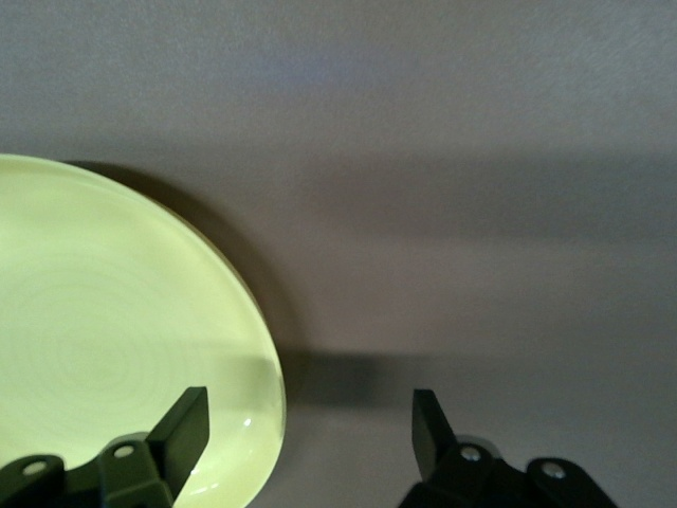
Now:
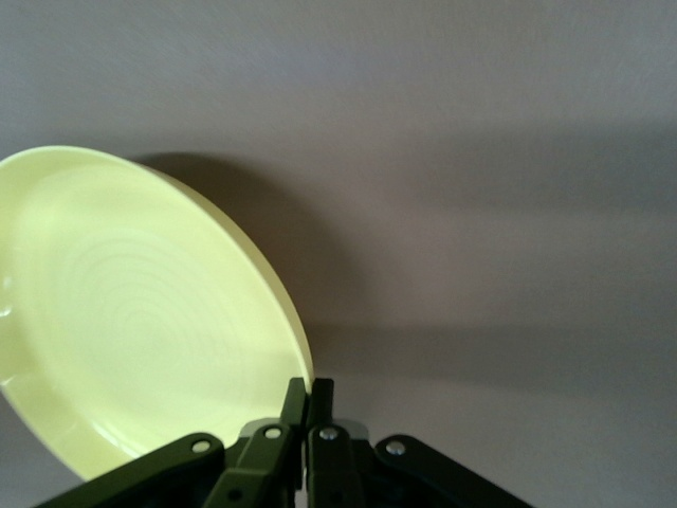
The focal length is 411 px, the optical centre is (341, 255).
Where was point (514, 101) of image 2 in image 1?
[462, 67]
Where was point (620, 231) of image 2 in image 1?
[578, 223]
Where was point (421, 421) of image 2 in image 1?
[358, 445]
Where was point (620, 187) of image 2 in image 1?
[578, 173]
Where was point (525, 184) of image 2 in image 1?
[474, 166]
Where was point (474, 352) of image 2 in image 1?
[418, 363]
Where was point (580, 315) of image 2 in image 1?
[534, 320]
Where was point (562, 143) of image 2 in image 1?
[515, 119]
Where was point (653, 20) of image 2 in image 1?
out of view
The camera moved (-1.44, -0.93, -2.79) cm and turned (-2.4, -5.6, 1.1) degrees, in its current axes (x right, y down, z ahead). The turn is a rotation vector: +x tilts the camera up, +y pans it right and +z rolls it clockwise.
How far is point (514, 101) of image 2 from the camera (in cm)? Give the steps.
Same point in image 1: (462, 67)
Lens distortion: small
With the camera's turn undone = (462, 67) rotated by (2.4, 5.6, -1.1) degrees = (506, 36)
Disparity in y = 36 - 101 = -65 px
Pixels from centre = 36 - 255 = -219 px
Depth = (focal length * move down - pixels from centre * move ahead) / disparity = (411 * (-0.93) - (-219) * (-2.79)) / (-65) = (-382.23 - 611.01) / (-65) = -993.24 / (-65) = 15.3 cm
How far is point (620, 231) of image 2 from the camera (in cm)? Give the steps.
Same point in image 1: (578, 223)
Lens distortion: small
With the camera's turn undone = (578, 223) rotated by (2.4, 5.6, -1.1) degrees = (635, 198)
Disparity in y = 198 - 231 = -33 px
Pixels from centre = 198 - 255 = -57 px
Depth = (focal length * move down - pixels from centre * move ahead) / disparity = (411 * (-0.93) - (-57) * (-2.79)) / (-33) = (-382.23 - 159.03) / (-33) = -541.26 / (-33) = 16.4 cm
